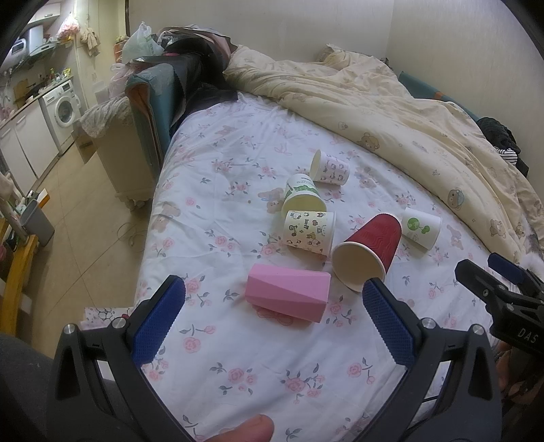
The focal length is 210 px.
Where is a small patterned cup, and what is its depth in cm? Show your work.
Pixel: (330, 167)
Edges: (323, 183), (335, 157)
Apparent span = sqrt((335 - 323)**2 + (183 - 157)**2) = 29 px
Actual span ~ 5.9 cm
Distance = focal length * actual span / apparent span = 210 * 5.9 / 29 = 42.7 cm
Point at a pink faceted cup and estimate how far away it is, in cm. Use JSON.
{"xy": [287, 296], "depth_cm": 22.6}
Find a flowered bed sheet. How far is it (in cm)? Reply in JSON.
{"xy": [218, 190], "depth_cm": 39.3}
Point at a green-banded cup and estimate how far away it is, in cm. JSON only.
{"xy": [302, 199], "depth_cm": 31.5}
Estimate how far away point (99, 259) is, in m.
0.757
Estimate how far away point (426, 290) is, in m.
0.280
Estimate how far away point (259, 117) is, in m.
0.621
